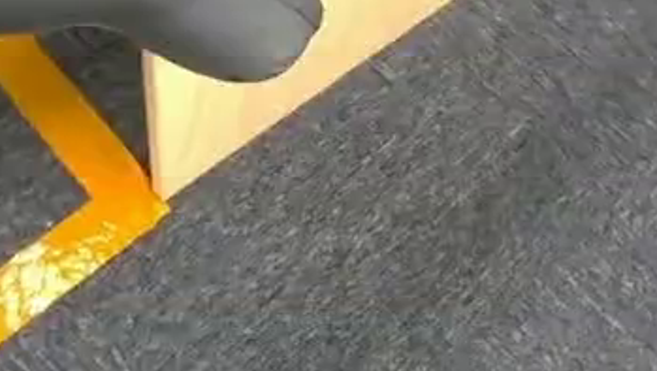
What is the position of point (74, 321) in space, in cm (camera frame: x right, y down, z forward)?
(-23.0, 12.3, 72.6)

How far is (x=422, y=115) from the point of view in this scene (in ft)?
2.84

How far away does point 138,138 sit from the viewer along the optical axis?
2.680 ft

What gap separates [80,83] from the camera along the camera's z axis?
2.730ft

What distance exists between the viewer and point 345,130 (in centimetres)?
84.3

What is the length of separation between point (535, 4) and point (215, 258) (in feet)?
1.56

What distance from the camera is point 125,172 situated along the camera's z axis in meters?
0.80

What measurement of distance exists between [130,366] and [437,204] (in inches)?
13.32

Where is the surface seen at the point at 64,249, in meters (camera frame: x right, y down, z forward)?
(-0.246, 0.060, 0.754)

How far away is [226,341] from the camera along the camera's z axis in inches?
29.07

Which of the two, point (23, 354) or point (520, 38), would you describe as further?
point (520, 38)

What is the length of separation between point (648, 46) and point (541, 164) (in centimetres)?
21.8

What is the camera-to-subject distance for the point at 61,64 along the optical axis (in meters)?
0.84

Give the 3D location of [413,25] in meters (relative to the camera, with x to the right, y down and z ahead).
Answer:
(0.091, -0.172, 0.900)

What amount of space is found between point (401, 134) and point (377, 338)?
0.22 m

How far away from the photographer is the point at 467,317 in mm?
783

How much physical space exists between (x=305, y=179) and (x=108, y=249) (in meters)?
0.20

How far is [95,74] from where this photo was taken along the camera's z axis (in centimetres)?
84.0

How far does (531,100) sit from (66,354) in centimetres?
54.6
